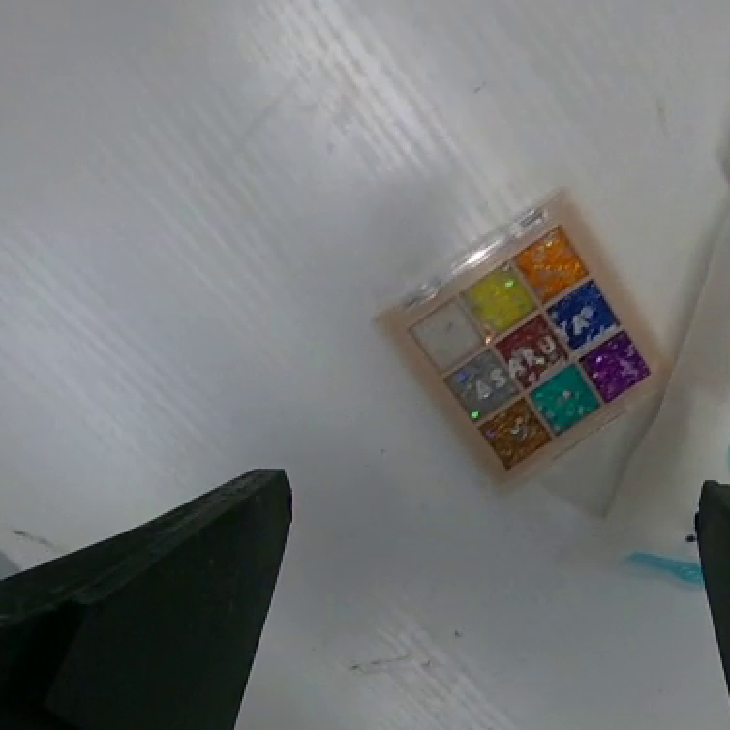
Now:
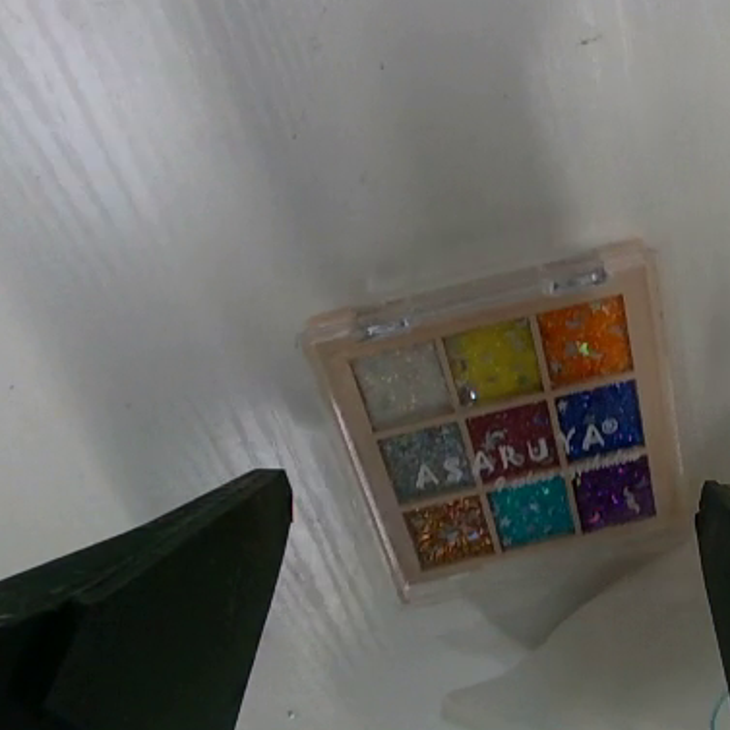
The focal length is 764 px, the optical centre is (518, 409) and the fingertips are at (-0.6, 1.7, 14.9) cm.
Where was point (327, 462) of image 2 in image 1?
[416, 408]
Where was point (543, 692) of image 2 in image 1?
[628, 533]
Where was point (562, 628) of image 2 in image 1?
[622, 486]
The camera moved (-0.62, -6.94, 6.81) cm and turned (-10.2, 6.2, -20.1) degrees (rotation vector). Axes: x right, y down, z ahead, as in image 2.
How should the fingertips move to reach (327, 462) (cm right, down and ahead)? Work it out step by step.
In image 1: (416, 408)
Lens distortion: small
Without the rotation = (416, 408) rotated by (10.2, -6.2, 20.1) degrees = (360, 220)
Parallax in y = 220 - 462 = -242 px
Pixels from centre = 220 - 409 = -189 px
Depth = (focal length * move down - pixels from centre * move ahead) / parallax = (764 * (-6.94) - (-189) * 6.81) / (-242) = (-5302.16 - (-1287.09)) / (-242) = -4015.07 / (-242) = 16.6 cm
Right of the camera = (x - centre x) * depth / focal length = (327 - 518) * 16.6 / 764 = -4.2 cm
Down from the camera = (y - centre y) * depth / focal length = (462 - 409) * 16.6 / 764 = 1.2 cm
Offset = (right, down, depth) - fingertips = (-4.2, 1.2, 16.6) - (-0.6, 1.7, 14.9) = (-3.6, -0.5, 1.7) cm
Would closing now pinch that exact spot? maybe
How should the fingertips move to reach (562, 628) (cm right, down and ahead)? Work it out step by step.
In image 1: (622, 486)
Lens distortion: small
Without the rotation = (622, 486) rotated by (10.2, -6.2, 20.1) degrees = (531, 369)
Parallax in y = 369 - 628 = -259 px
Pixels from centre = 369 - 409 = -40 px
Depth = (focal length * move down - pixels from centre * move ahead) / parallax = (764 * (-6.94) - (-40) * 6.81) / (-259) = (-5302.16 - (-272.4)) / (-259) = -5029.76 / (-259) = 19.4 cm
Right of the camera = (x - centre x) * depth / focal length = (562 - 518) * 19.4 / 764 = 1.1 cm
Down from the camera = (y - centre y) * depth / focal length = (628 - 409) * 19.4 / 764 = 5.6 cm
Offset = (right, down, depth) - fingertips = (1.1, 5.6, 19.4) - (-0.6, 1.7, 14.9) = (1.7, 3.9, 4.5) cm
Would closing now pinch that exact spot? no
